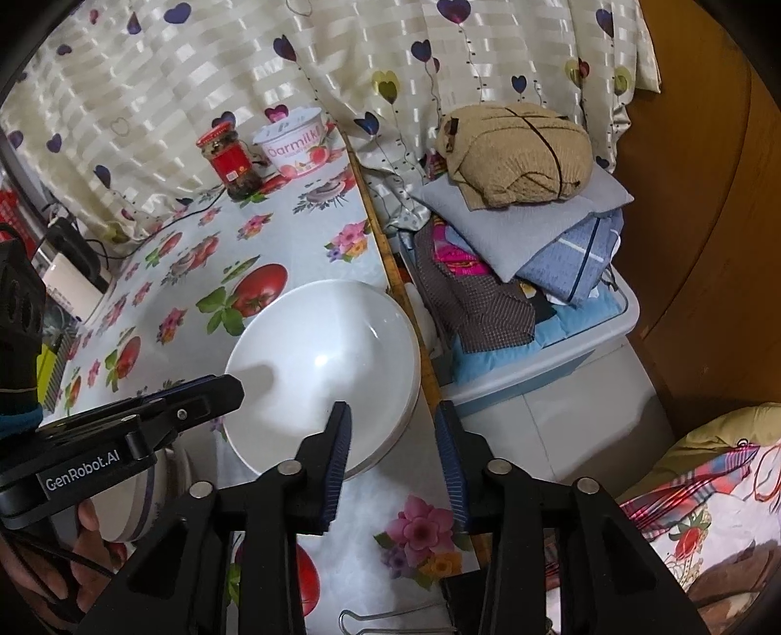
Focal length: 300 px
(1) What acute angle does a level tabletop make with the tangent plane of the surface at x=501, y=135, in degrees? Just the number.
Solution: 14
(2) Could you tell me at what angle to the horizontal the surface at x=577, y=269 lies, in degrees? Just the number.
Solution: 49
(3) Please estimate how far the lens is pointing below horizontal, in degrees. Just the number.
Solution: 53
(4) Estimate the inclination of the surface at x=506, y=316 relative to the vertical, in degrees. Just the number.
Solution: 74
